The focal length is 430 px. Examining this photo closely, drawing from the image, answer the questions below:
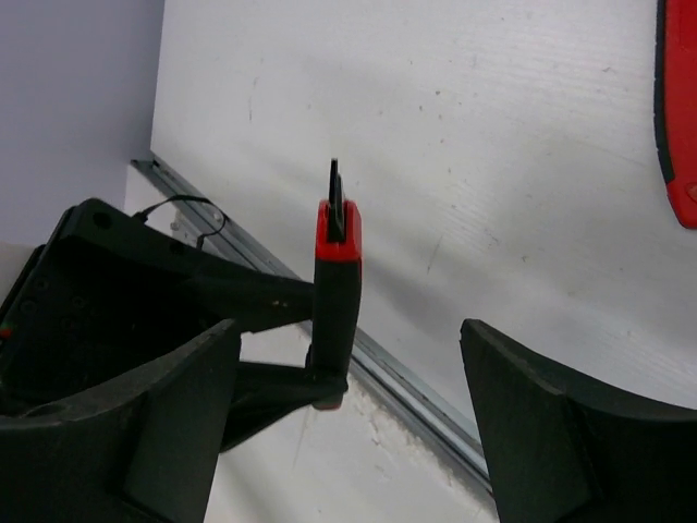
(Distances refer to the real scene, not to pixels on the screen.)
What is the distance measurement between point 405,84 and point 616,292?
0.620 feet

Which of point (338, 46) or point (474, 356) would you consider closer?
point (474, 356)

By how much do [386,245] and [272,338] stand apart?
175 millimetres

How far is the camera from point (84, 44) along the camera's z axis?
57.2 centimetres

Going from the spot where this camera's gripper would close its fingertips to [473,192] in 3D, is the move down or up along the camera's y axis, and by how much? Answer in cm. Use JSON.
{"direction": "up", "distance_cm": 6.8}

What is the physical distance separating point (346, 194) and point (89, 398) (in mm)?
280

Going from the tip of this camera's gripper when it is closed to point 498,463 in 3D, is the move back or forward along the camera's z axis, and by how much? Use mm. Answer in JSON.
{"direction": "back", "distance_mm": 35}

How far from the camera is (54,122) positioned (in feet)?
1.95

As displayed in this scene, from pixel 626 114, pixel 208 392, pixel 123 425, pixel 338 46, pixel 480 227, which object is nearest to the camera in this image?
pixel 123 425

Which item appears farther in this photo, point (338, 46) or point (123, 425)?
point (338, 46)

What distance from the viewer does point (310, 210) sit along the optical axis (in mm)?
382

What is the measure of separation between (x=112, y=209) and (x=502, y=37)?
0.23 m

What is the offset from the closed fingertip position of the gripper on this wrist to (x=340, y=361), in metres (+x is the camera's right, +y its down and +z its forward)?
(-0.003, 0.016, 0.026)

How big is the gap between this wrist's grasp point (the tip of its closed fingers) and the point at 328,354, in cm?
2.9

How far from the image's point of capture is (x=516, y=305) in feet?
0.83

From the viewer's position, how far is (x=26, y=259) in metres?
0.18

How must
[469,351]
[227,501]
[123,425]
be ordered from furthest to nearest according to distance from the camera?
[227,501], [469,351], [123,425]

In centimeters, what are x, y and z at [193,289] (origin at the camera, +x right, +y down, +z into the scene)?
(-7.4, 1.1, 19.7)

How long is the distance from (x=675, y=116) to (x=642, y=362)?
0.12 m

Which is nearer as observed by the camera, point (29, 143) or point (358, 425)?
point (358, 425)

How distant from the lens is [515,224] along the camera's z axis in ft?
0.82

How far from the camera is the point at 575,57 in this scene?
0.22 m

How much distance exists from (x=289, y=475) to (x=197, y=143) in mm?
397

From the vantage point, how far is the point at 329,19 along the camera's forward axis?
1.135 feet

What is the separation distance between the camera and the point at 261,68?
0.42 meters

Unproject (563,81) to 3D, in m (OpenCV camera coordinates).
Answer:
(0.111, -0.097, 0.224)

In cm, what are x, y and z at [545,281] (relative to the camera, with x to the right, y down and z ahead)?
(10.7, 1.0, 23.9)
